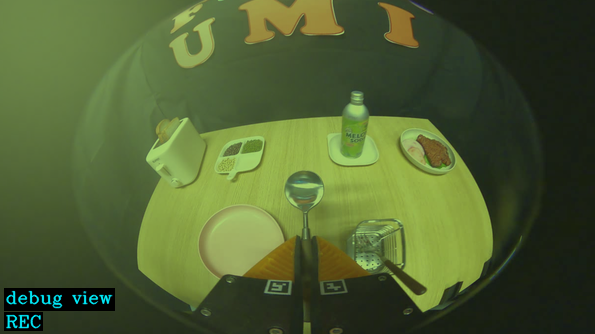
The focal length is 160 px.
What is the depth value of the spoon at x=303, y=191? 171 millimetres
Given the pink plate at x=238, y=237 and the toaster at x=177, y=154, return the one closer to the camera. The pink plate
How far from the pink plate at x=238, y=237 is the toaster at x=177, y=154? 322 millimetres
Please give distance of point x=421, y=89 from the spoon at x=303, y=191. 702 millimetres
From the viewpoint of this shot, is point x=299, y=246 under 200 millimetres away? Yes
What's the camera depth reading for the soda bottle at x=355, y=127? 326 millimetres
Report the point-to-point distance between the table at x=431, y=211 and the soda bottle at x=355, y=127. 290 millimetres
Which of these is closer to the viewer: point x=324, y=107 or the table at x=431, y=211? The table at x=431, y=211
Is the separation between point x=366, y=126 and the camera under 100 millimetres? No
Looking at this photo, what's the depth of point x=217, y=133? 647 millimetres
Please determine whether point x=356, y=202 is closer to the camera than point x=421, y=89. Yes
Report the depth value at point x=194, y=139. 485 millimetres
